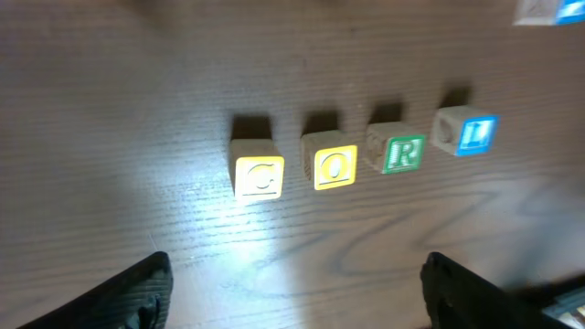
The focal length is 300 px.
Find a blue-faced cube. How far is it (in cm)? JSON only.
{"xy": [463, 126], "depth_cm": 21.9}
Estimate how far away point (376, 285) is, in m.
0.316
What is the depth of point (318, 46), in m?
0.191
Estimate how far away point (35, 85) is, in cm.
15.5
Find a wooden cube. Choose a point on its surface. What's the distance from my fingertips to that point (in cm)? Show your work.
Where the fingertips would meet: pixel (291, 270), depth ≈ 9.5 cm
Wooden cube: pixel (327, 150), depth ≈ 19.1 cm
Ahead = object depth - fingertip depth = 19.1 - 9.5 = 9.6 cm
Right of the fingertips ≈ 2.2 cm
Down from the fingertips ≈ -4.3 cm
Distance = sqrt(ahead^2 + right^2 + down^2) = sqrt(9.6^2 + 2.2^2 + (-4.3)^2) = 10.7 cm
